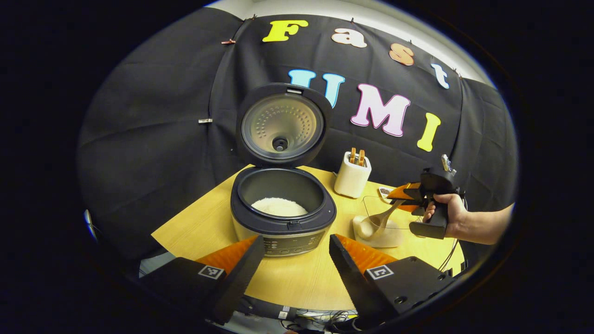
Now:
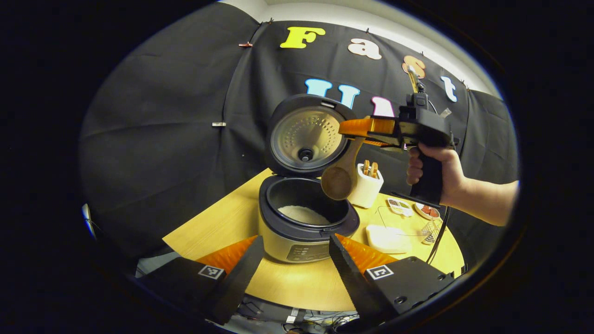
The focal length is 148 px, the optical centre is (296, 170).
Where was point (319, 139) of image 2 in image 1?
[292, 127]
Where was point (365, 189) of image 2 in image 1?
[352, 178]
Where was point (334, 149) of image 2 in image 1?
[310, 137]
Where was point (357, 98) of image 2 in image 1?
[342, 85]
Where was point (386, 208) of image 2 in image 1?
[375, 198]
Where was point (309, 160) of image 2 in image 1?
[284, 150]
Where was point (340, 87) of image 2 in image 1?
[325, 76]
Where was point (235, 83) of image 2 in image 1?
[220, 79]
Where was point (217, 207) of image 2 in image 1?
[201, 202]
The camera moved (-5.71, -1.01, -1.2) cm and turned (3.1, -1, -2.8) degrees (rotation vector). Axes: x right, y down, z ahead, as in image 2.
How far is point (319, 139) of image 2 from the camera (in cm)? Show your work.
Same point in image 1: (292, 127)
Lens distortion: too large to triangulate
Depth by eye ≈ 37.6 cm
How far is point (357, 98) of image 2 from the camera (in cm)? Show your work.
Same point in image 1: (342, 85)
Lens distortion: too large to triangulate
Depth by eye ≈ 73.5 cm
